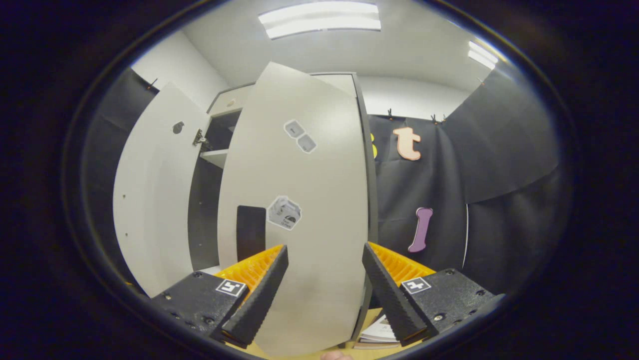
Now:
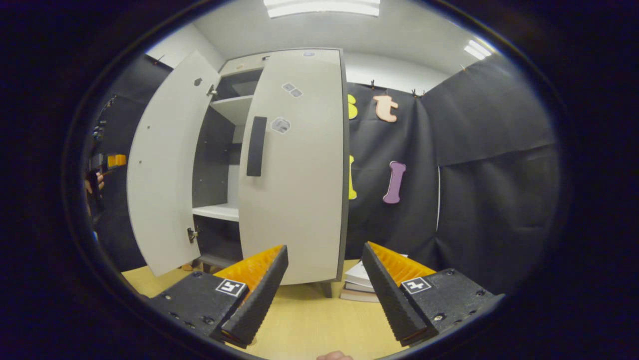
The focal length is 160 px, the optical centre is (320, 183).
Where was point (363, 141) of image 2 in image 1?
[385, 187]
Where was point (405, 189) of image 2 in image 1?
[431, 234]
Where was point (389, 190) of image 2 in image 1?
[414, 239]
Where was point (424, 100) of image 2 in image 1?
[446, 126]
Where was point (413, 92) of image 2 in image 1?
[433, 118]
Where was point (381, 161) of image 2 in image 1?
[406, 209]
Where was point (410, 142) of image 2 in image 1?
[436, 181]
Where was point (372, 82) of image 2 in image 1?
[389, 111]
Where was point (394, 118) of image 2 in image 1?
[418, 154]
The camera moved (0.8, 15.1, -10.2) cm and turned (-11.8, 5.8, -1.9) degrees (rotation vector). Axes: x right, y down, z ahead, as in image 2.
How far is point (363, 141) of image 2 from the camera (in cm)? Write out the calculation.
Match in image 1: (385, 187)
Lens distortion: too large to triangulate
Estimated depth ≈ 90.9 cm
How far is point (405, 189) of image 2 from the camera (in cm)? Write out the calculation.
Match in image 1: (431, 234)
Lens distortion: too large to triangulate
Estimated depth ≈ 90.3 cm
